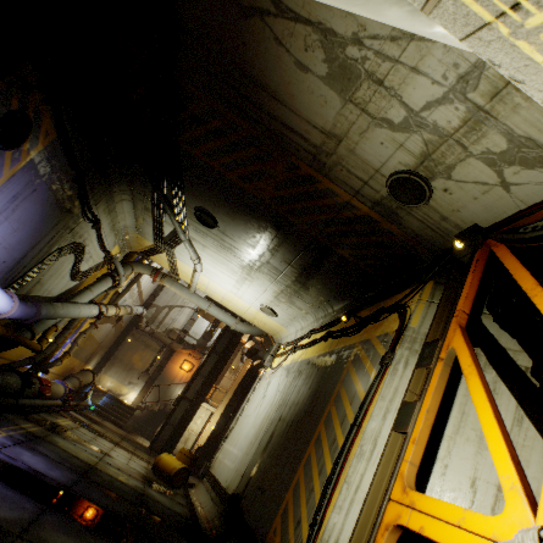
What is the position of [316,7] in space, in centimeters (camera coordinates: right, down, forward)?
(62, -353, 524)

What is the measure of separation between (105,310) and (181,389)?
556 inches

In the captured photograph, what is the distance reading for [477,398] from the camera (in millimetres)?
4504

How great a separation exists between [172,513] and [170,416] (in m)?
11.8

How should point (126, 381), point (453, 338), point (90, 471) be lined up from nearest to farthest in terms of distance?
point (453, 338)
point (90, 471)
point (126, 381)

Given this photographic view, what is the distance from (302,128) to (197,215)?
581 cm

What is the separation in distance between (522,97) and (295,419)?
8320mm

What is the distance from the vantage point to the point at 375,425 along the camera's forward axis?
639cm

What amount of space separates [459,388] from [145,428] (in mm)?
25495

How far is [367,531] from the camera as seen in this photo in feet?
16.8

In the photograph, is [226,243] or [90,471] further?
[226,243]

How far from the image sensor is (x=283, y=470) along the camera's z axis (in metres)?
8.66

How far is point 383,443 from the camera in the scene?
616cm

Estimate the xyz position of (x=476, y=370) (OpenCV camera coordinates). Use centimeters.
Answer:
(265, 128, 484)

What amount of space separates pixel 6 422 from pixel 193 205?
7244mm

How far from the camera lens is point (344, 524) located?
571 centimetres

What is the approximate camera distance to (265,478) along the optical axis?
370 inches

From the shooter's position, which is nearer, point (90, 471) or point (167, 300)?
point (90, 471)

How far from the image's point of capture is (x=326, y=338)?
11.5 metres

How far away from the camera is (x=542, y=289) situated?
4570mm

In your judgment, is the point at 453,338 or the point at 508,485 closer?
the point at 508,485

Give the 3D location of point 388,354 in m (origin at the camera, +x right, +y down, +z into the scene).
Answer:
(2.18, 1.54, 7.06)

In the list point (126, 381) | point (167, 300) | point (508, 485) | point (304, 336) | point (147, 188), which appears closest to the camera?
point (508, 485)
